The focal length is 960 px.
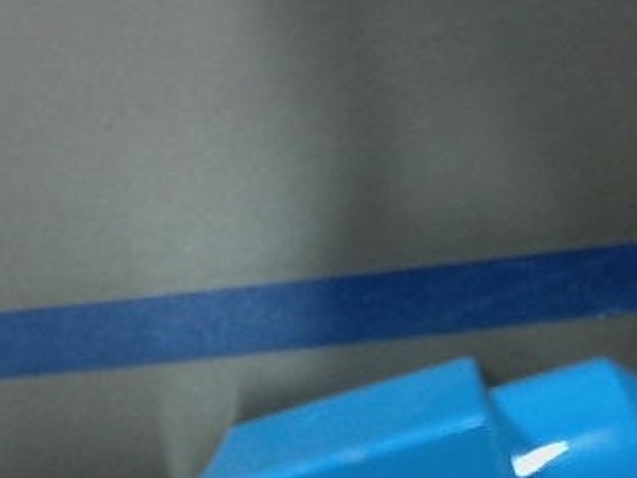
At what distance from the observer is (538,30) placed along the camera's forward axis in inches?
5.30

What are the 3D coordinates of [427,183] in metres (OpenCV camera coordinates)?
(0.016, -0.008, 0.138)

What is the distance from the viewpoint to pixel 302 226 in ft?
0.461

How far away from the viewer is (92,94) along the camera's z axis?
0.465ft

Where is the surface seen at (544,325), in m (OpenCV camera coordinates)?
(0.033, 0.013, 0.138)

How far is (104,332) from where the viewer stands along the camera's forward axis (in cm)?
14.4

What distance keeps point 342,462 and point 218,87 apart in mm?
59

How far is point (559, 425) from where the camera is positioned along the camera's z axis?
4.41 inches

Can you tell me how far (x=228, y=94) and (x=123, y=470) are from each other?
0.059m

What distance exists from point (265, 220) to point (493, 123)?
3.6 centimetres

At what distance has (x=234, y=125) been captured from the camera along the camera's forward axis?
0.140 metres

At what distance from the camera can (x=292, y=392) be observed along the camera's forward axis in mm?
142

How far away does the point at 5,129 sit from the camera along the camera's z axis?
14.3 centimetres

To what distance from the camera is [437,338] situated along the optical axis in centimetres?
14.0

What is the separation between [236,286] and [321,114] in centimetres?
2.8

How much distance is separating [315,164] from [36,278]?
0.045 meters

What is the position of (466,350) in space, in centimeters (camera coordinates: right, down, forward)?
(2.2, 1.6, 13.9)
